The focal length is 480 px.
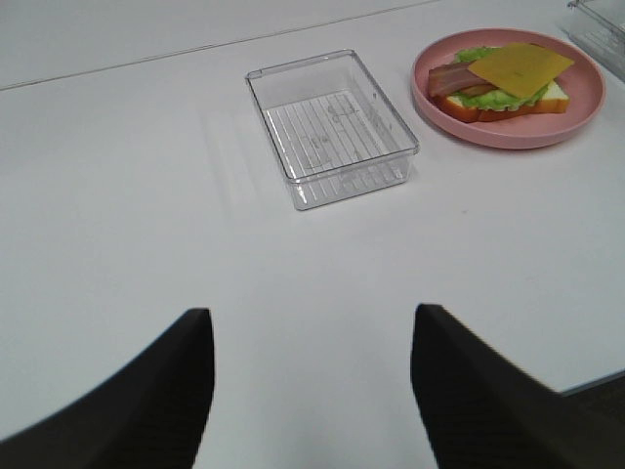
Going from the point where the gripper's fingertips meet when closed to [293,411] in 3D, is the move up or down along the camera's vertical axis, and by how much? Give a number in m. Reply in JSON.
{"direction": "down", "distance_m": 0.111}

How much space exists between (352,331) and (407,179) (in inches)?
7.24

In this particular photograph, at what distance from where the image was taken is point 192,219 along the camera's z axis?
0.477 m

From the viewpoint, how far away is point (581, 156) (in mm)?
505

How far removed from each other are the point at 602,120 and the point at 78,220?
568 mm

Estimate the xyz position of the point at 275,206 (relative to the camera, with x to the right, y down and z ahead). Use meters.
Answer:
(-0.035, -0.006, 0.483)

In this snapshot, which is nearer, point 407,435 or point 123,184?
point 407,435

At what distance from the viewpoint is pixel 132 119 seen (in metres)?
0.587

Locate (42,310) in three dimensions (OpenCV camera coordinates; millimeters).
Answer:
(-230, 83, 417)

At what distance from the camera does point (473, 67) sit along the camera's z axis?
55.0 centimetres

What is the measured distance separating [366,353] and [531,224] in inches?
8.03

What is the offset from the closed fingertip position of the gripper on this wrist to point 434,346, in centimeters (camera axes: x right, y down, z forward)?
(2.6, -0.3, -1.8)

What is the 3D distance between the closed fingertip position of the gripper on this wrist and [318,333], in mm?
274

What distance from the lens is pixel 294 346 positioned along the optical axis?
381 mm

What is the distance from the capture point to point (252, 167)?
523mm

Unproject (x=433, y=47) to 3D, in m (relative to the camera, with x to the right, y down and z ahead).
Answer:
(0.153, -0.207, 0.606)

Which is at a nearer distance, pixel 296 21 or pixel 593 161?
pixel 593 161

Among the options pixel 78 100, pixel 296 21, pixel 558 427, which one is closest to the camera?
pixel 558 427

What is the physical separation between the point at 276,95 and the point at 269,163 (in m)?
0.106

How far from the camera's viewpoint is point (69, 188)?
51.5cm

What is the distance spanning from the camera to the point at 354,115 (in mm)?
570

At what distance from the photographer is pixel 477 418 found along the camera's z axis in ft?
0.269

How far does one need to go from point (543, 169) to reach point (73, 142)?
519mm

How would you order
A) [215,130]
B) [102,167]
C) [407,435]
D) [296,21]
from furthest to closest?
[296,21] → [215,130] → [102,167] → [407,435]

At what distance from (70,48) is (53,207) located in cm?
32.5

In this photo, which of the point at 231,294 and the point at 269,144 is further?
the point at 269,144

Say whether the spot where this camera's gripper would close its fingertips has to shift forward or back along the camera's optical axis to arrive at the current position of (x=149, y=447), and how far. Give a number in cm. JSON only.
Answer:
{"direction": "back", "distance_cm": 4.4}
